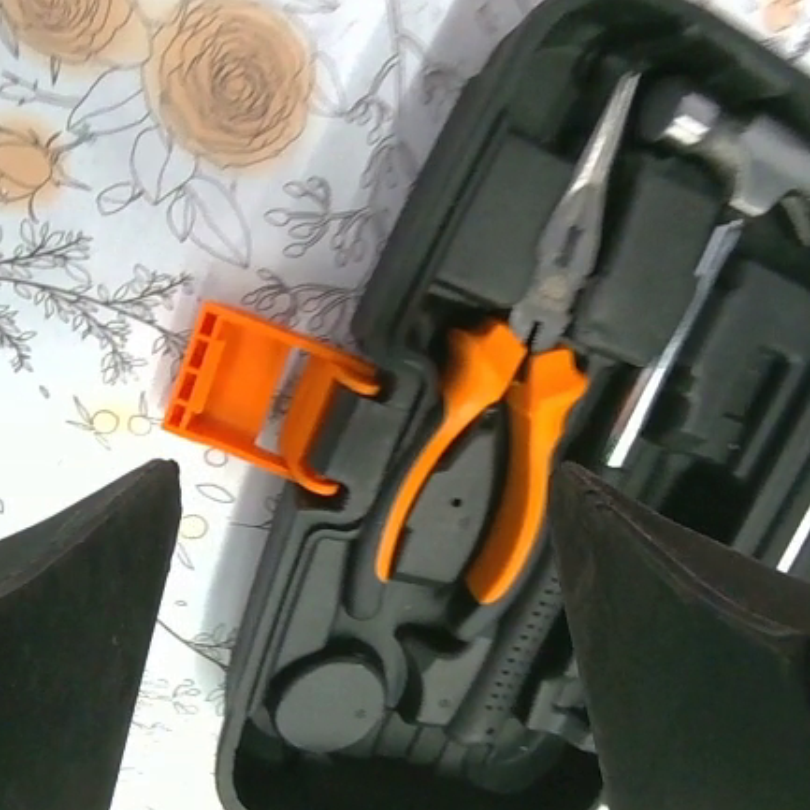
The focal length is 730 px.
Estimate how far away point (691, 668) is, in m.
0.083
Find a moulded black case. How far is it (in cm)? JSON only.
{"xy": [360, 696], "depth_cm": 21.9}
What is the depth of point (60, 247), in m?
0.175
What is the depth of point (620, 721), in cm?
10.7
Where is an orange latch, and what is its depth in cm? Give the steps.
Pixel: (238, 354)
Edges: (246, 458), (297, 331)
Size in the image = √((297 − 246)² + (458 − 331)²) = 137 px
Real size ≈ 3.8 cm
Depth = focal length × real size ÷ size in the image = 730 × 3.8 ÷ 137 = 20.2 cm
